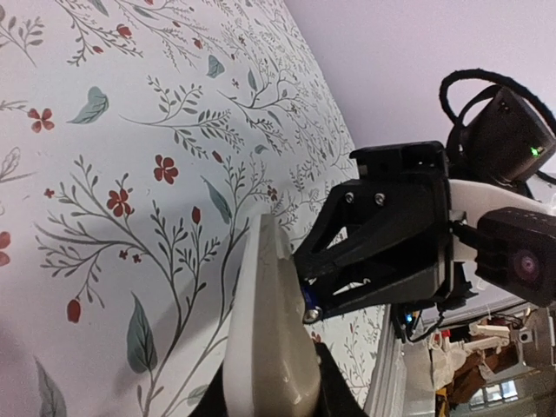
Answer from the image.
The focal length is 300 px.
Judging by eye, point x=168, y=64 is 6.8 in from the camera.
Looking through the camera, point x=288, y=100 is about 13.8 in away.
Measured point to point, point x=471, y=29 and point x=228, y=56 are 24.1 in apart.
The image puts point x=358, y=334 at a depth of 11.7 in.
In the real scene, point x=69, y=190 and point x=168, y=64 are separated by 4.6 in, point to point.
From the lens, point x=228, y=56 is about 9.8 in away.
